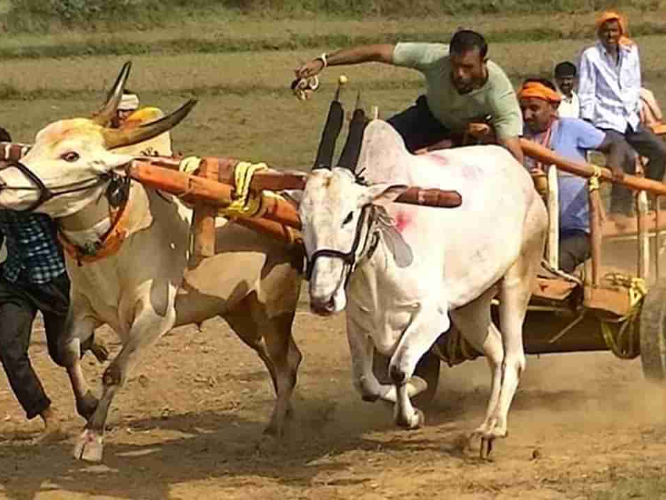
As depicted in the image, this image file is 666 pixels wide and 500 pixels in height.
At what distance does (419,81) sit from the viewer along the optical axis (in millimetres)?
48169

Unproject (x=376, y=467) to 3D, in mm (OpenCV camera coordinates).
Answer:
(188, 945, 15341)

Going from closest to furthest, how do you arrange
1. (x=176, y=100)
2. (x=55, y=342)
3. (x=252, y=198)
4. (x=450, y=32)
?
(x=252, y=198)
(x=55, y=342)
(x=176, y=100)
(x=450, y=32)

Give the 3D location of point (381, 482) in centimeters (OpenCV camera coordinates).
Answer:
(20, 96, 1461)

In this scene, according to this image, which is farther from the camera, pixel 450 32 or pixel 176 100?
pixel 450 32

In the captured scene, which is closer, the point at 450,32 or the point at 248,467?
the point at 248,467

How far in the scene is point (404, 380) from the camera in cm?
1460

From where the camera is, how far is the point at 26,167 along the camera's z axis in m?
14.4

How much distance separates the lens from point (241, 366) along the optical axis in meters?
20.9

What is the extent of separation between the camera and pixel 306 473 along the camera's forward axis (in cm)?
1528

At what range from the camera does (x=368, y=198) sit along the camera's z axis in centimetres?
1386

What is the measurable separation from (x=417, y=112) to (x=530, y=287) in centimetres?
143

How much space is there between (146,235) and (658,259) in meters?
3.85

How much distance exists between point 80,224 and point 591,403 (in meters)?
4.23

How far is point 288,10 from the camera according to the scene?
6386 cm

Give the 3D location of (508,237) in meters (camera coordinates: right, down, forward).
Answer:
(0.79, -0.05, 15.95)

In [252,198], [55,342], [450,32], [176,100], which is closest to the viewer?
[252,198]

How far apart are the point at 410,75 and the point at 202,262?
34.3m

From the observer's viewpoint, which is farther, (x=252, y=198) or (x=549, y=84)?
(x=549, y=84)

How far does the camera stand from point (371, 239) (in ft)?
46.4

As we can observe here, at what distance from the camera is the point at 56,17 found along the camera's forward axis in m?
63.0

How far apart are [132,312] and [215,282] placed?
647 millimetres

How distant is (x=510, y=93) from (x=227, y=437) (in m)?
2.34
